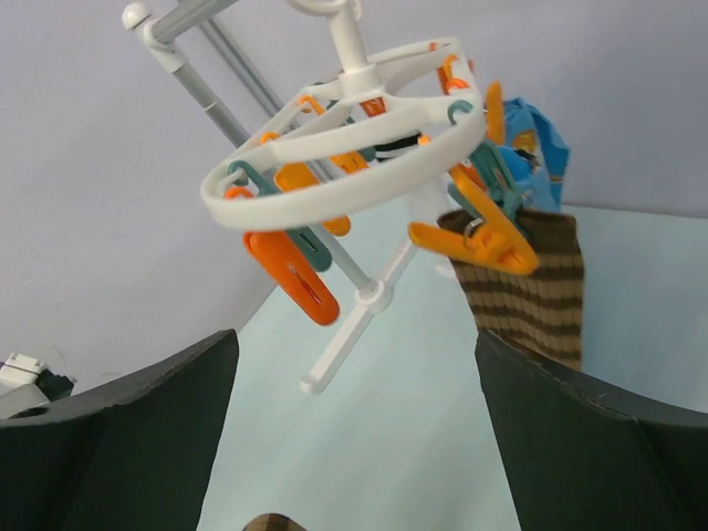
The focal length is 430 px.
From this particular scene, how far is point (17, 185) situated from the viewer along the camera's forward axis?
670 millimetres

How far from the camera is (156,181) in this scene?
2.617ft

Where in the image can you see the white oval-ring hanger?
[343,167]

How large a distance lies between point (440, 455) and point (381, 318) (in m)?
0.228

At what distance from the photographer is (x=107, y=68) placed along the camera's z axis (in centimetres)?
70.3

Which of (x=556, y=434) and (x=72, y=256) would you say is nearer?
(x=556, y=434)

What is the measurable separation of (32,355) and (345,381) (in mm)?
563

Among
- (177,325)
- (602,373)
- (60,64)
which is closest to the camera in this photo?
(602,373)

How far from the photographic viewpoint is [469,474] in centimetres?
47.0

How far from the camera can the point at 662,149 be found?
1.644 ft

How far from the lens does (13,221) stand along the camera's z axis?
0.680 metres

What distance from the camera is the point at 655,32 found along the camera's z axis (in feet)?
1.323

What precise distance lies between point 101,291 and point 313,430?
0.484m

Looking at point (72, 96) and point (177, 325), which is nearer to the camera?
point (72, 96)

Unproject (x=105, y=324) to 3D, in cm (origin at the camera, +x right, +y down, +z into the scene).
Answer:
(-47.8, 10.7, 80.9)

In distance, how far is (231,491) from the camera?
2.061 feet

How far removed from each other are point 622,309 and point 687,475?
0.489 m

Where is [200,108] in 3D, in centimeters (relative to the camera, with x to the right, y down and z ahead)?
(-29.9, -30.0, 81.1)
